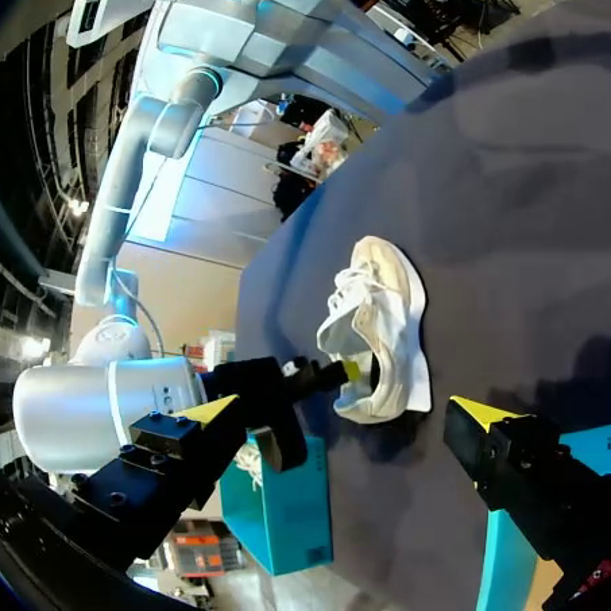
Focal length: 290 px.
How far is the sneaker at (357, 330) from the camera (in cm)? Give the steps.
Physical size ≈ 13.6 cm
Edges: (317, 332), (418, 327)
Apparent size = √((418 − 317)² + (332 − 327)²) = 101 px
Depth = focal length × physical size ÷ apparent size = 290 × 13.6 ÷ 101 = 39.0 cm
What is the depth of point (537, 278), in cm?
27.0
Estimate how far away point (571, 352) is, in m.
0.222
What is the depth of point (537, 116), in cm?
27.6
